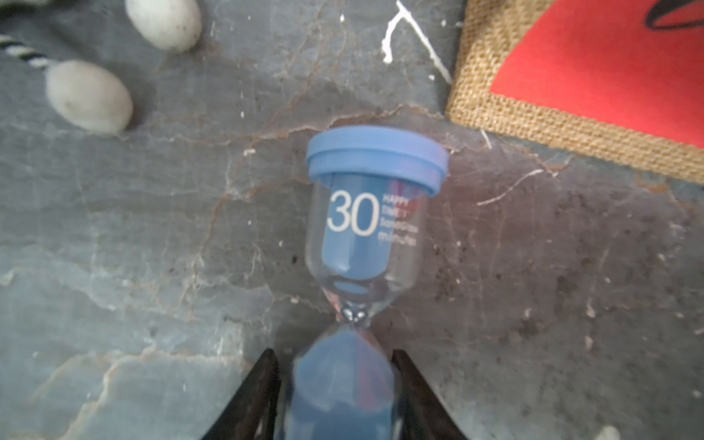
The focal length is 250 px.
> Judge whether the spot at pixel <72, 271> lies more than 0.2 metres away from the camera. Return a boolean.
false
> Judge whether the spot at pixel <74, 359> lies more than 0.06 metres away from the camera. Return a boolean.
true
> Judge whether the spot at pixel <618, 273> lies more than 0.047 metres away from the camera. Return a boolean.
true
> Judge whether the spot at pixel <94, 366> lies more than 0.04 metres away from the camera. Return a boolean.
true
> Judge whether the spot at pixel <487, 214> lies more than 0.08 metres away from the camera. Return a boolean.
true
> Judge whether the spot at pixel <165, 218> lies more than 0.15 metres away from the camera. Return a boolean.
false
